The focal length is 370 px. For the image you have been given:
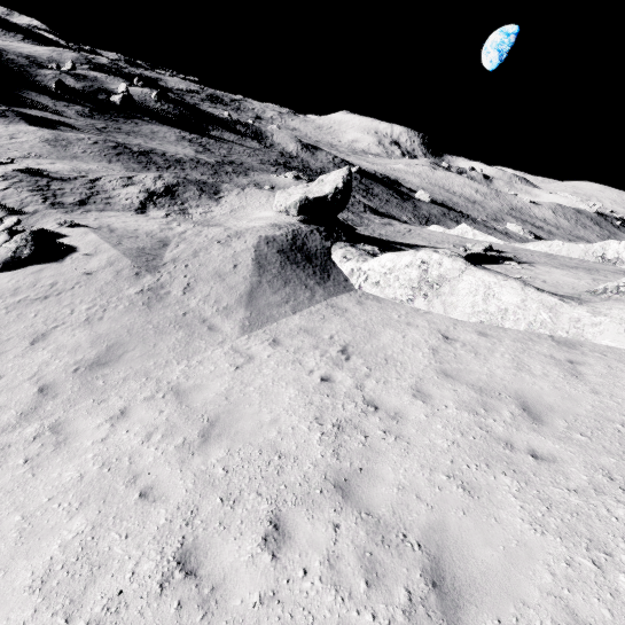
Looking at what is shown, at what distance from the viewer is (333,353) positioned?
945cm

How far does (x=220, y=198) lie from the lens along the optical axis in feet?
88.3

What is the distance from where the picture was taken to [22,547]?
15.5 feet

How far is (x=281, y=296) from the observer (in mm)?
12716

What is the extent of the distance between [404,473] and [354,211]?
4714 cm

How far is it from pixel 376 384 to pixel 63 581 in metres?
5.88

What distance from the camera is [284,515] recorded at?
493 centimetres

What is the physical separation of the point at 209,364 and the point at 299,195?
12.1m

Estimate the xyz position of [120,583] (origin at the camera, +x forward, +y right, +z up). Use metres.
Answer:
(4.21, -2.17, -3.09)

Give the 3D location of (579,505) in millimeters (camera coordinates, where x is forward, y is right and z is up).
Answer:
(4751, 3624, -2609)

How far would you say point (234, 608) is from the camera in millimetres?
3870

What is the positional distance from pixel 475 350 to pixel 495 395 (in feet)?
7.30

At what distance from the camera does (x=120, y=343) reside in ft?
31.6

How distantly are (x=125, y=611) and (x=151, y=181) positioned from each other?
26.5 meters

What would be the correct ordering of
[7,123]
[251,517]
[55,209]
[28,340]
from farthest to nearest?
[7,123]
[55,209]
[28,340]
[251,517]

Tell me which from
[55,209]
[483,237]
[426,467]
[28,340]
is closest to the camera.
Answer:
[426,467]

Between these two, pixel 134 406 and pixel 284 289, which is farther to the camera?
pixel 284 289

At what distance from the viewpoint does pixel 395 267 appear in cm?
1320

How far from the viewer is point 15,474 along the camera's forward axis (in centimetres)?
595

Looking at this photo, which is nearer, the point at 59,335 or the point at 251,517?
the point at 251,517

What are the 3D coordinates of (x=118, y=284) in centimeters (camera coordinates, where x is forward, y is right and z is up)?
(1228, -628, 89)

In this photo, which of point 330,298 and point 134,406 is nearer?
point 134,406

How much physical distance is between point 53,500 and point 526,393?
8.46 metres
